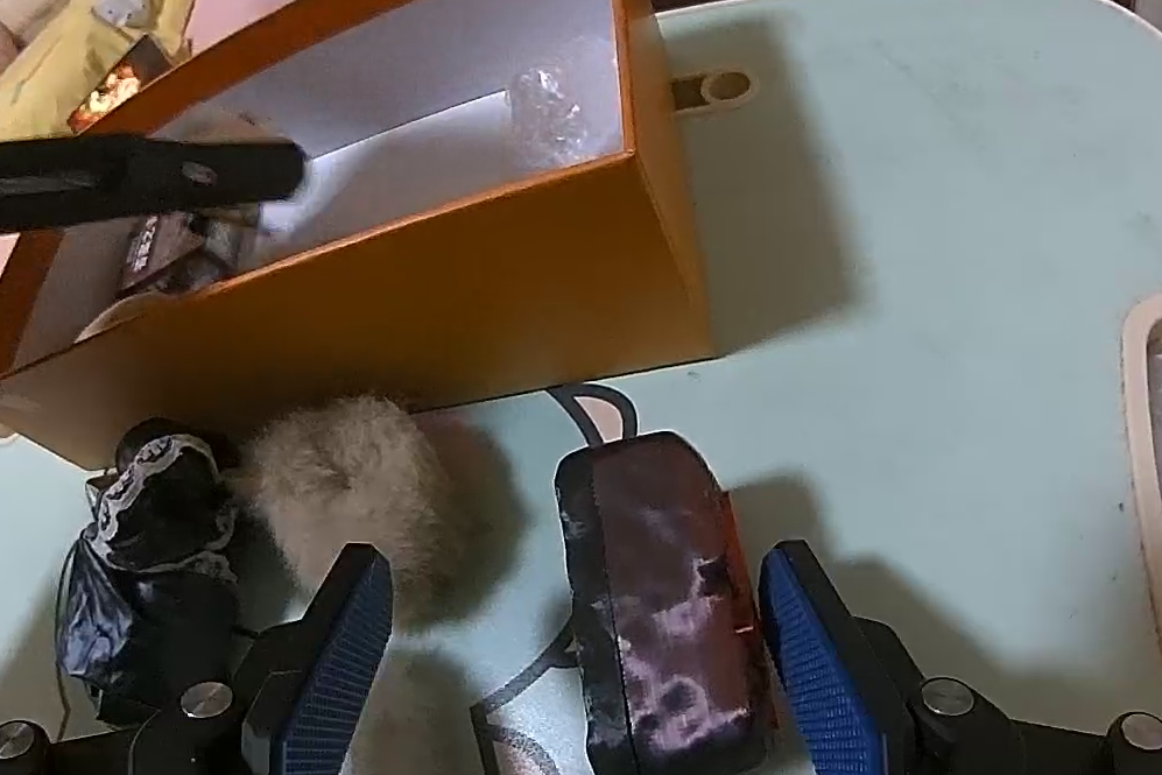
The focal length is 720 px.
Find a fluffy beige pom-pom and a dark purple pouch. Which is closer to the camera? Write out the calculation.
Fluffy beige pom-pom: at (366, 490), depth ≈ 15.1 cm
Dark purple pouch: at (663, 618), depth ≈ 10.7 cm
Depths: 10.7 < 15.1
Closer to the camera: dark purple pouch
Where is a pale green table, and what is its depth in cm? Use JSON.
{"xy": [984, 187], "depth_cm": 16.2}
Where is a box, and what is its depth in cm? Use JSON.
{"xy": [401, 303], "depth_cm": 14.8}
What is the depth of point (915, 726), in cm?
7.0
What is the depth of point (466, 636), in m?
0.15
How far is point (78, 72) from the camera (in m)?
0.61
